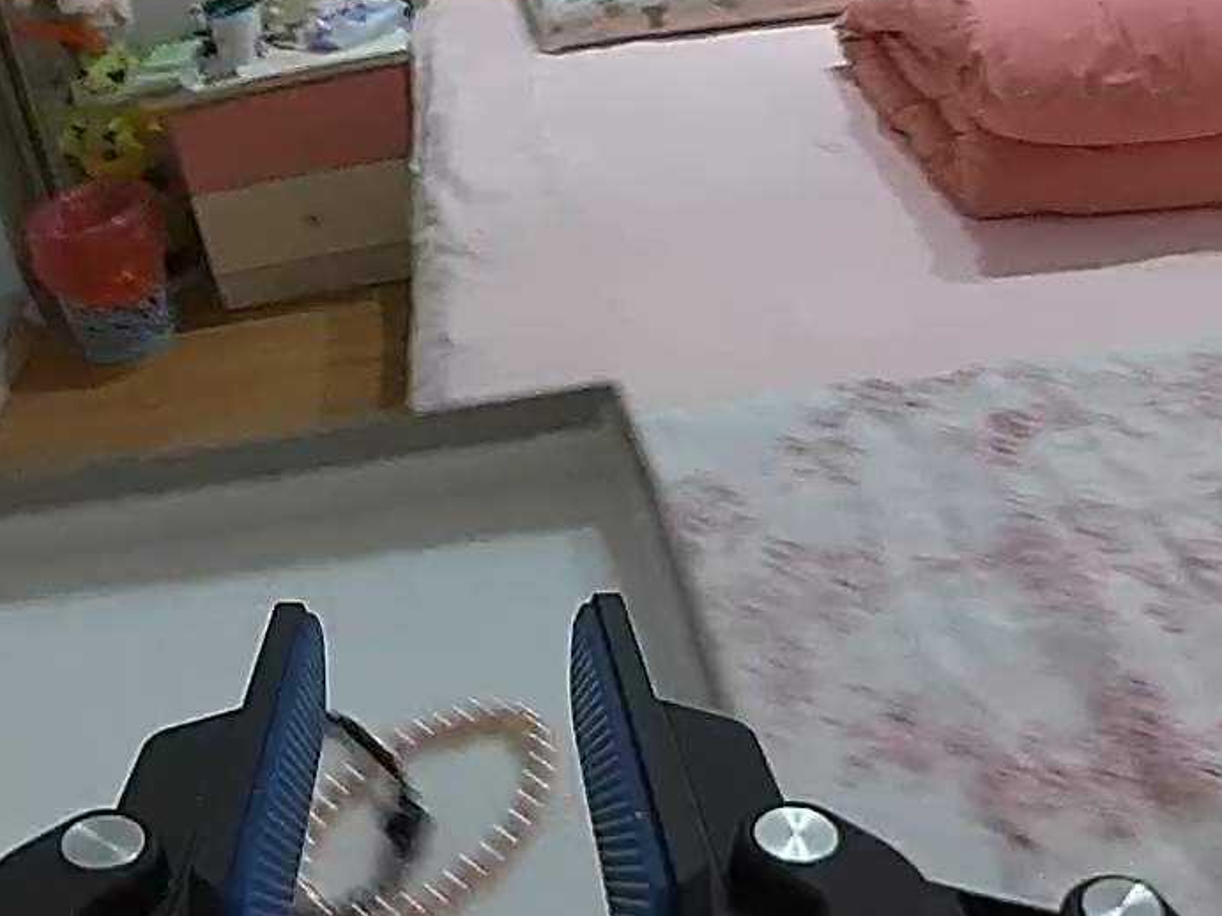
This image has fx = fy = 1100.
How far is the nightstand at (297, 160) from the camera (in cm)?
207.7
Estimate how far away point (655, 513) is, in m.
0.282
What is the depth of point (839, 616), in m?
0.270
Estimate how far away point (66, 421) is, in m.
1.876
